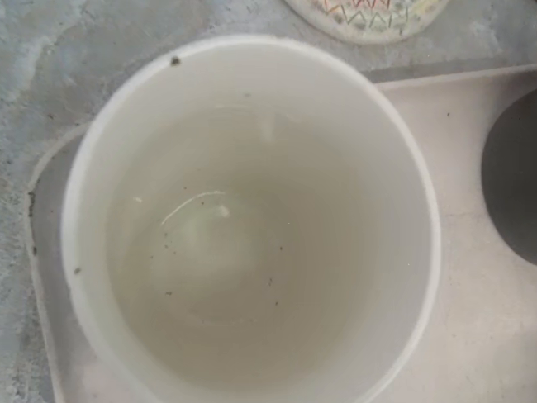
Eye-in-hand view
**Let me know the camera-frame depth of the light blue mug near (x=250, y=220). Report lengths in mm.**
222 millimeters.

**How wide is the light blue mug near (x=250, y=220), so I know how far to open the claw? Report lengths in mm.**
79 millimeters.

